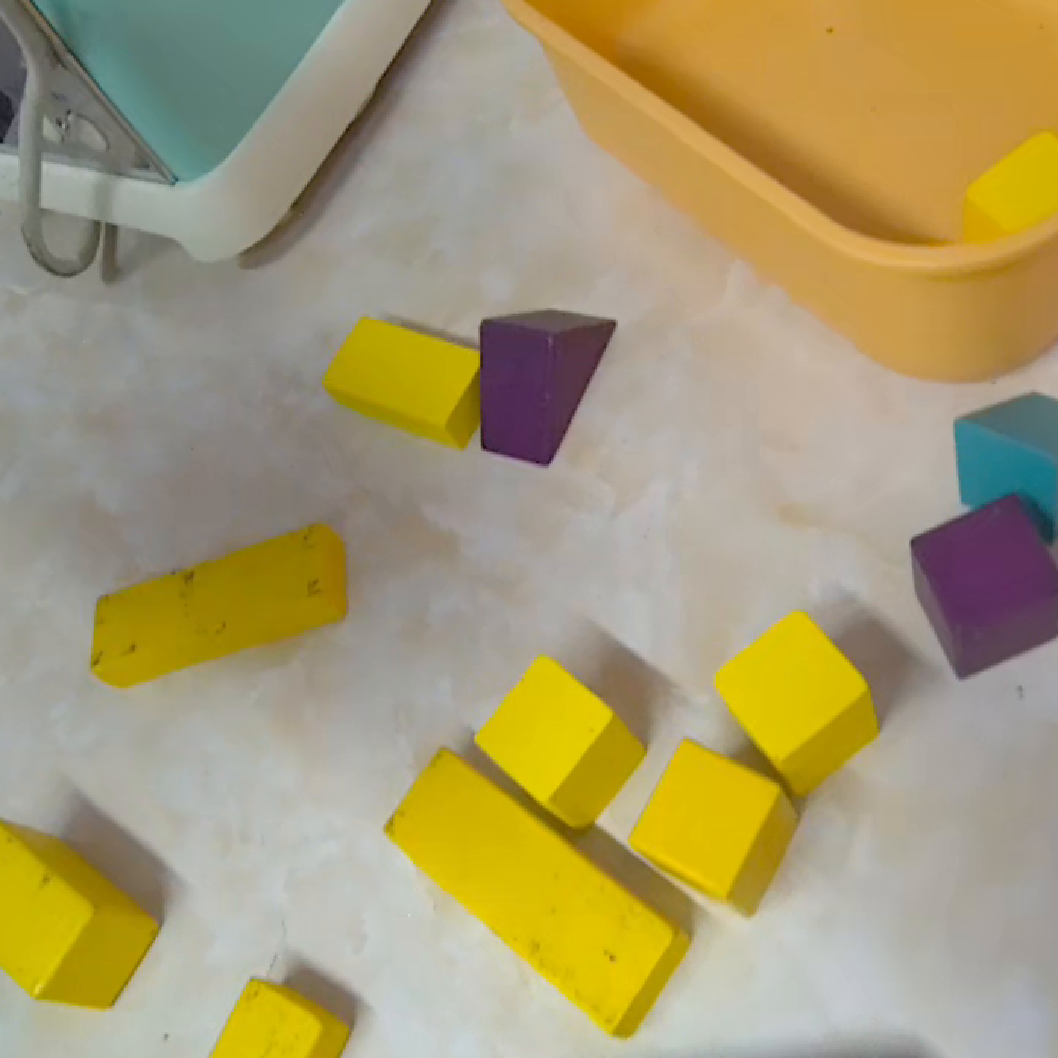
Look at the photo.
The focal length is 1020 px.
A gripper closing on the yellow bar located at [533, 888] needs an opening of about 2.9 cm.
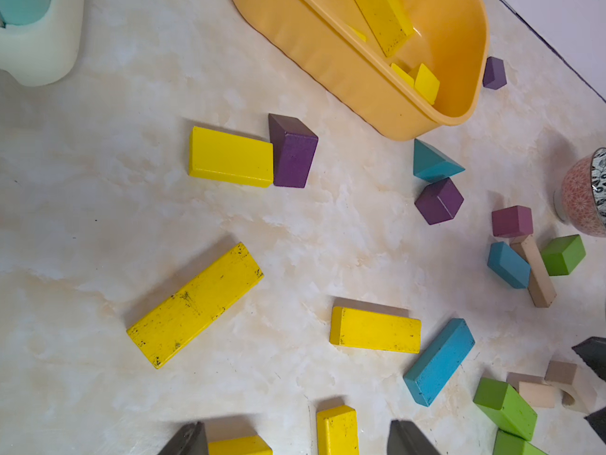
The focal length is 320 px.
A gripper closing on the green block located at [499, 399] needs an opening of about 3.6 cm.
